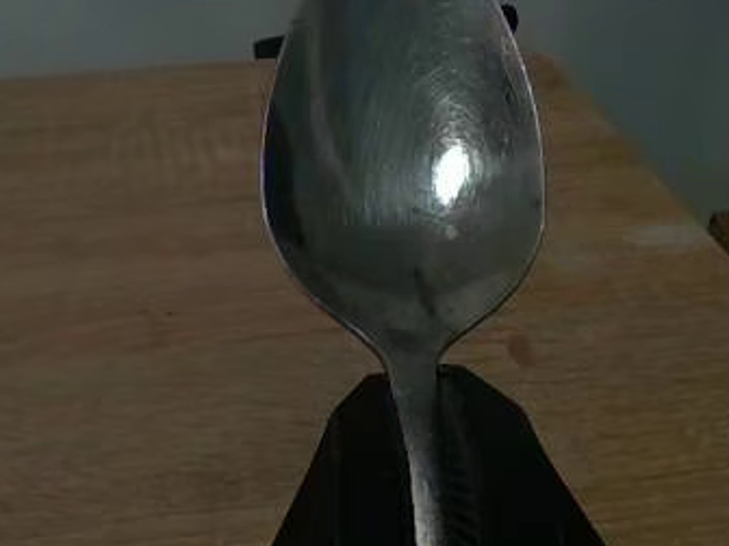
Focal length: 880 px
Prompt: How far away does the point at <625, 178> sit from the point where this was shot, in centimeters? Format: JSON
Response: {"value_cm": 36.0}

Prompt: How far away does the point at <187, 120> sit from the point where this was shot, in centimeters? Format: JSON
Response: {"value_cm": 40.1}

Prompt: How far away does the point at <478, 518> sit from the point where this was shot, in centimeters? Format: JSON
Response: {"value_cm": 7.6}

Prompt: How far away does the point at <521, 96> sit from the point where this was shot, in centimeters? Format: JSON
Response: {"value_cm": 13.3}

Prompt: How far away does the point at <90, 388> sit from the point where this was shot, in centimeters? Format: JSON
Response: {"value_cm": 24.5}

